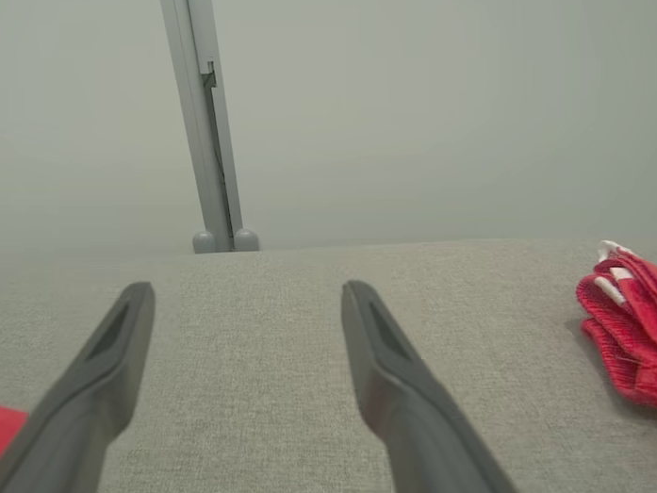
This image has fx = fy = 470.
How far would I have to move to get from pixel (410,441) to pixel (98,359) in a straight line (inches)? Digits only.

2.1

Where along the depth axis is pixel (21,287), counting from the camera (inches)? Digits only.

15.0

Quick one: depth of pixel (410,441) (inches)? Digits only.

2.9

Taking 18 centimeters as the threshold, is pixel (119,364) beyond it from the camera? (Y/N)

N

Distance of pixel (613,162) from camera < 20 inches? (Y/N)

N

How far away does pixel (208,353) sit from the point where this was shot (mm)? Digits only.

291

